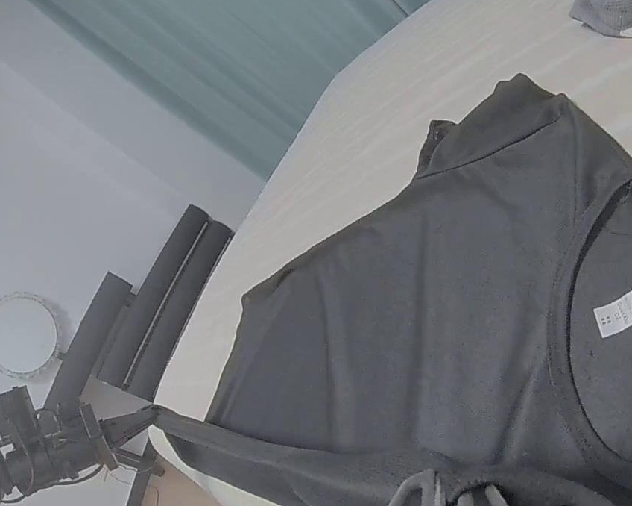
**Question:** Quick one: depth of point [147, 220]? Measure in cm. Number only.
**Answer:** 252.1

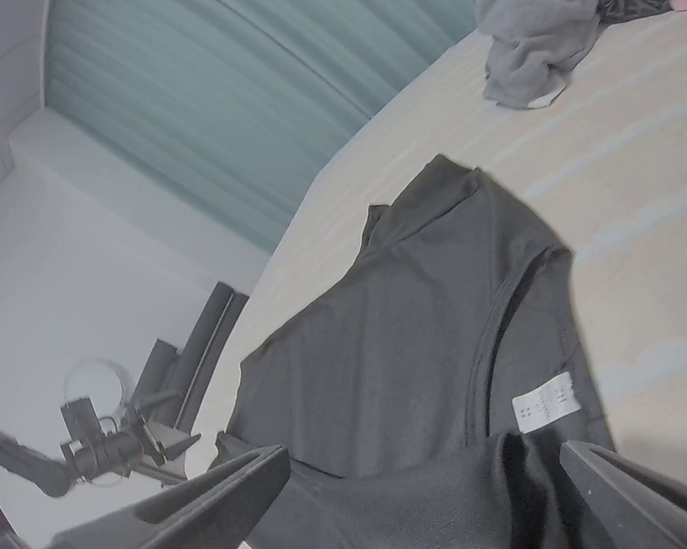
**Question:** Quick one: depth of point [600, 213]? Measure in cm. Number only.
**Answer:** 13.5

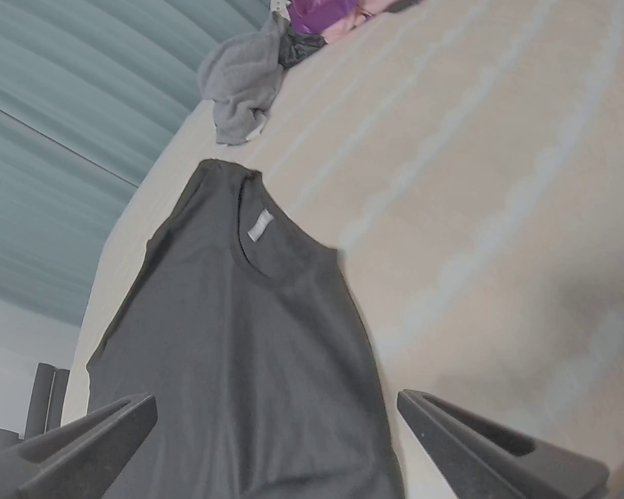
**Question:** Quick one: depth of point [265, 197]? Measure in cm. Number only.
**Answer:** 28.4

